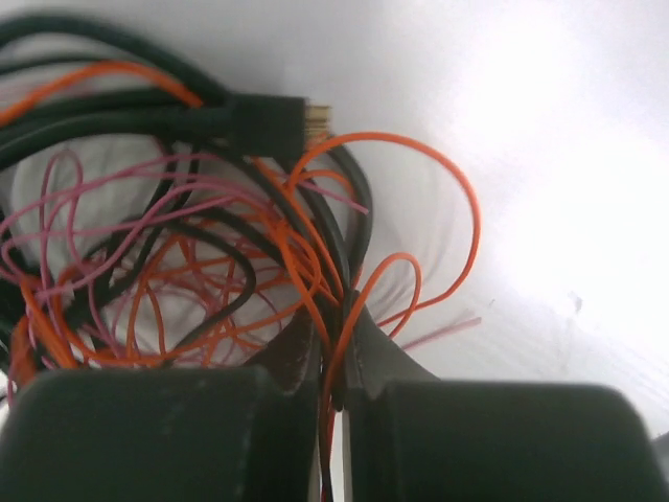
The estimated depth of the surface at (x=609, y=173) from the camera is 13.2 centimetres.
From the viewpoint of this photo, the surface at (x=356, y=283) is 14.7 centimetres away.
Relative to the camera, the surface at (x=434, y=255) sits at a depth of 14.8 centimetres.
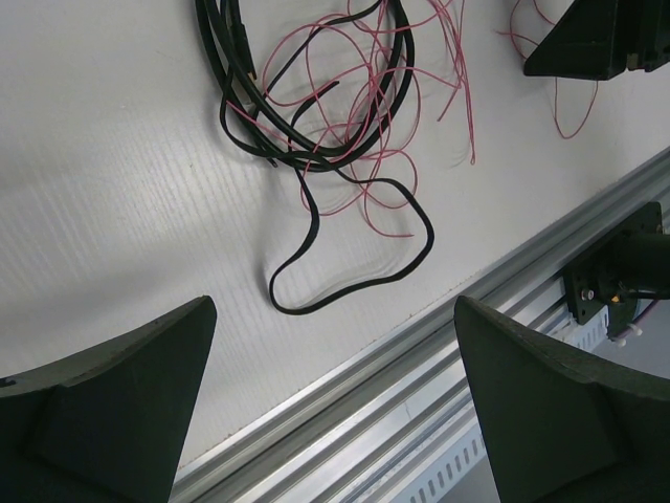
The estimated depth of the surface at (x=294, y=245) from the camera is 25.5 centimetres.
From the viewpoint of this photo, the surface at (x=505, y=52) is 33.6 centimetres away.
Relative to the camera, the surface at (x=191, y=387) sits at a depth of 12.6 centimetres.
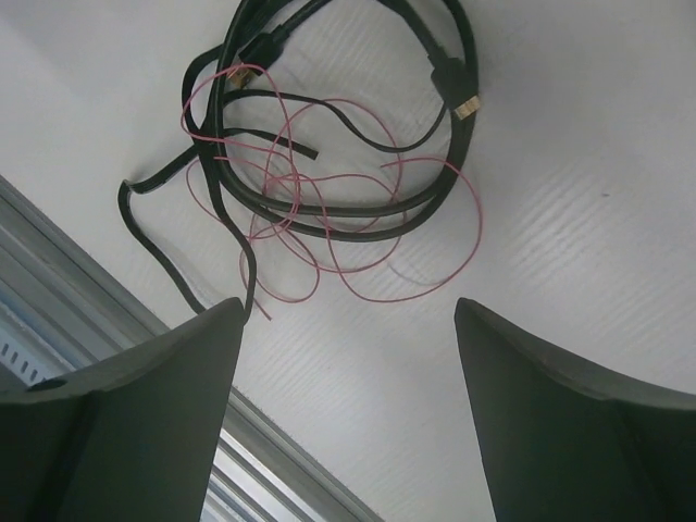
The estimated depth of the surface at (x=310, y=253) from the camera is 26.1 centimetres.
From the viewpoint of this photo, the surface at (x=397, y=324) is 25.9 centimetres away.
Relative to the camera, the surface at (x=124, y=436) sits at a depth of 7.5 centimetres.
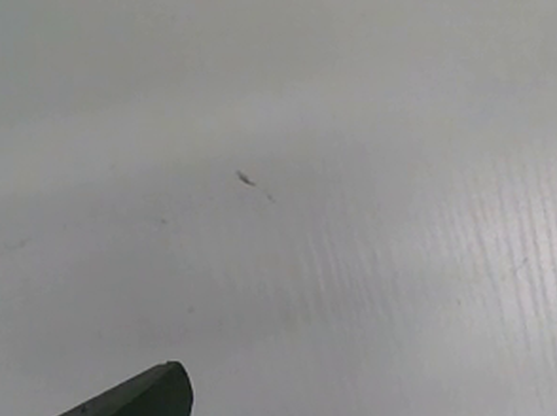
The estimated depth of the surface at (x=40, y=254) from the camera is 28.3 centimetres.
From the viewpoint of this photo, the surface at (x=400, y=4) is 27.0 centimetres away.
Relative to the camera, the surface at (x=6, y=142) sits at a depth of 28.7 centimetres.
